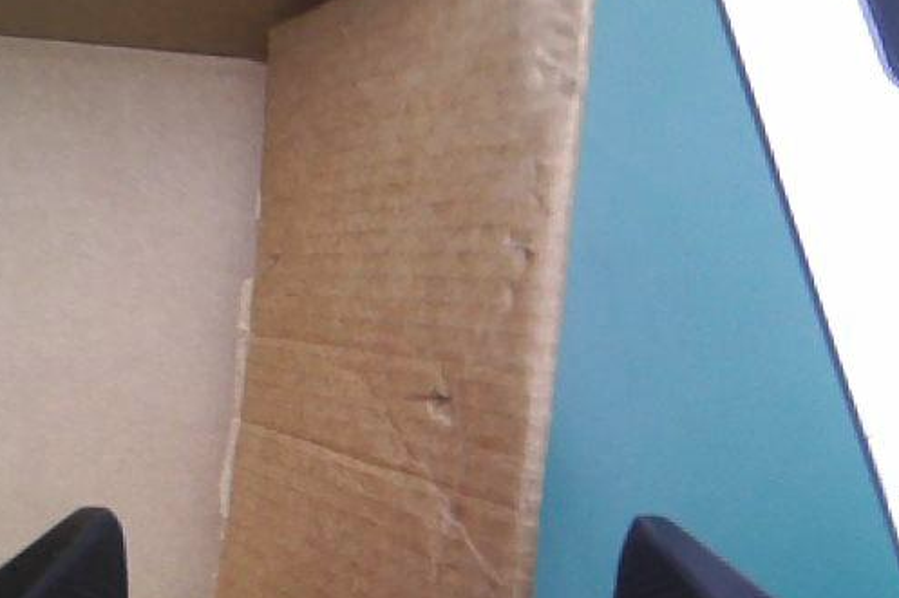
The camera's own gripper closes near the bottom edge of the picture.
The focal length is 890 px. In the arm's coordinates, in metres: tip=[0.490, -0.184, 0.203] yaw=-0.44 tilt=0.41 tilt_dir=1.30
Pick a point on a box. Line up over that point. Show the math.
Box: pixel (60, 302)
Spot straight below the gripper: (397, 476)
Gap right in the picture ≈ -0.095 m
Gap up in the picture ≈ 0.046 m
Picture right, in the arm's axes = (cos(yaw), sin(yaw)) = (cos(-0.44), sin(-0.44)) = (0.905, -0.426)
Picture up, in the arm's axes = (-sin(yaw), cos(yaw)) = (0.426, 0.905)
Move = gap right · picture right + gap up · picture up = -0.095 · (0.905, -0.426) + 0.046 · (0.426, 0.905) = (-0.066, 0.082) m
New position = tip + move = (0.490, -0.184) + (-0.066, 0.082) = (0.424, -0.102) m
Length of the move = √((-0.066)² + 0.082²) = 0.105 m
Lined up before the move (within 0.02 m)? 0.105 ≥ 0.02, so no
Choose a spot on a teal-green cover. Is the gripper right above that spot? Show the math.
Teal-green cover: pixel (702, 411)
Spot straight below the gripper: (397, 476)
Gap right in the picture ≈ 0.084 m
Gap up in the picture ≈ 0.021 m
Picture right, in the arm's axes = (cos(yaw), sin(yaw)) = (cos(-0.44), sin(-0.44)) = (0.905, -0.426)
Picture up, in the arm's axes = (-sin(yaw), cos(yaw)) = (0.426, 0.905)
Move = gap right · picture right + gap up · picture up = 0.084 · (0.905, -0.426) + 0.021 · (0.426, 0.905) = (0.085, -0.017) m
New position = tip + move = (0.490, -0.184) + (0.085, -0.017) = (0.575, -0.201) m
Length of the move = √(0.085² + (-0.017)²) = 0.087 m
Lined up (within 0.02 m)? 0.087 ≥ 0.02, so no
